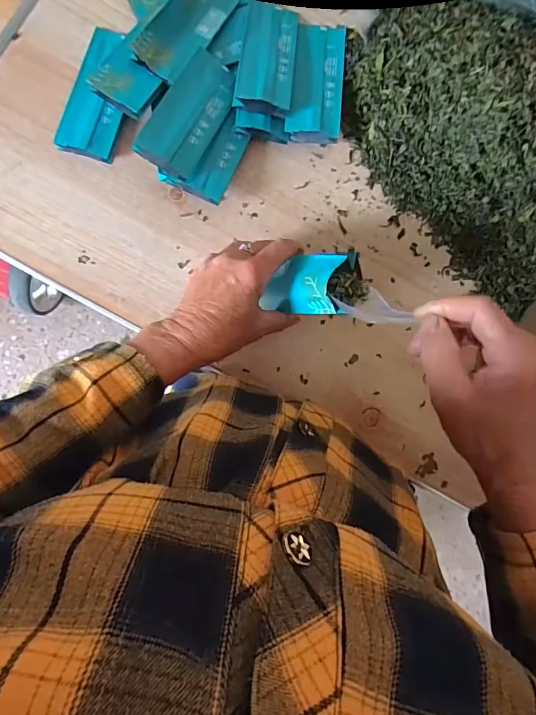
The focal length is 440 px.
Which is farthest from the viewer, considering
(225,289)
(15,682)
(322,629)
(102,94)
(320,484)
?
(102,94)

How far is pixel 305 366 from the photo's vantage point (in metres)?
0.443

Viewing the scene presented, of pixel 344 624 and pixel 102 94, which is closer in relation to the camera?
pixel 344 624

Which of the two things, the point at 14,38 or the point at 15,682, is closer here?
the point at 15,682

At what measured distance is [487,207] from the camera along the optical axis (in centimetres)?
43.5

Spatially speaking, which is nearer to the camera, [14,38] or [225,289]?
[225,289]

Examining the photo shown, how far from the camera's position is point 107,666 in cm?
12.3

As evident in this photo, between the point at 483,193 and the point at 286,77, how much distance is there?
0.741ft

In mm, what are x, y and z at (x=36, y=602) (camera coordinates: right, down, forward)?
(-75, 79, 142)

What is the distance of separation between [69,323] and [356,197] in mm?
926

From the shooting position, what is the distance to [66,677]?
119 mm

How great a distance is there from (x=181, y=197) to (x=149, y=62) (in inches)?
4.79

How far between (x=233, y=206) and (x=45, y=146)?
0.193 metres

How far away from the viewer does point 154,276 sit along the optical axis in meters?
0.439

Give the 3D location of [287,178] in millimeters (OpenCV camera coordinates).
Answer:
(20, -184, 454)

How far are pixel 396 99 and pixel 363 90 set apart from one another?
38 millimetres

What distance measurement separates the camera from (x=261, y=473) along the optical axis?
250 mm

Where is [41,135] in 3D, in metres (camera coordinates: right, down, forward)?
(-0.225, -0.220, 0.436)

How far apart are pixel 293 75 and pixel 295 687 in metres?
0.490

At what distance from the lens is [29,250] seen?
1.422ft

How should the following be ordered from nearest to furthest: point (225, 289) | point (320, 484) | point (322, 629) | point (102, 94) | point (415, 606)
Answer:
point (322, 629) → point (415, 606) → point (320, 484) → point (225, 289) → point (102, 94)

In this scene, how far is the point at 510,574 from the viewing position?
0.280m

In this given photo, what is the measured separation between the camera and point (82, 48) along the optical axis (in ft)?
1.462
